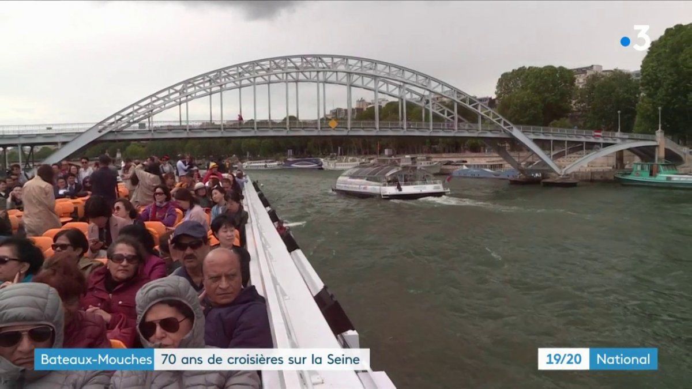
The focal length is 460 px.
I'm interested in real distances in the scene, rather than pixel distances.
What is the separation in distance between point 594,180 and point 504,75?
1486 inches

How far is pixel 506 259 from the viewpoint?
1247 cm

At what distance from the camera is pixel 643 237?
49.6 ft

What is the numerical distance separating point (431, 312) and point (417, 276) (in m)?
2.44

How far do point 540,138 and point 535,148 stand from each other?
211 centimetres

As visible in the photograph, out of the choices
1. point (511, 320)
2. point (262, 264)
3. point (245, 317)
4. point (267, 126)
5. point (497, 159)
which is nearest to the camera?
point (245, 317)

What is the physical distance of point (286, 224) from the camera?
17.8m

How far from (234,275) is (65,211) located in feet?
16.6

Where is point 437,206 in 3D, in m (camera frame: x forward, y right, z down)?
(24.97, 5.00, 0.63)

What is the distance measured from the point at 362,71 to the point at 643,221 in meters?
26.3

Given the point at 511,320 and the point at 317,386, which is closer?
the point at 317,386

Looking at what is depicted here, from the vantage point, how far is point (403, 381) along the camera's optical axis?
19.6ft

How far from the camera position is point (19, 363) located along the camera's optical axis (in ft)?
5.00

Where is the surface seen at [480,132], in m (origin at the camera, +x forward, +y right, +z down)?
(37.28, 10.94, -5.08)

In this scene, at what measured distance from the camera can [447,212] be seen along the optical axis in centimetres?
2238

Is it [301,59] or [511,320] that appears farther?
[301,59]

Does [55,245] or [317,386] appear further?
[55,245]

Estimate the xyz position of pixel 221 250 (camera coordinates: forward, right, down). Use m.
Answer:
(2.27, -0.62, 0.28)

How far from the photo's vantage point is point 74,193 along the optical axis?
8172 mm

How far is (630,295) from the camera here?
9.43m

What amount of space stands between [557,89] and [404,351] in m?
60.1

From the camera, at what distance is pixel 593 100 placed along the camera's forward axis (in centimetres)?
5772

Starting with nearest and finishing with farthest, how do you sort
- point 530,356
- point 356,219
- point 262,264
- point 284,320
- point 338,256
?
1. point 284,320
2. point 262,264
3. point 530,356
4. point 338,256
5. point 356,219
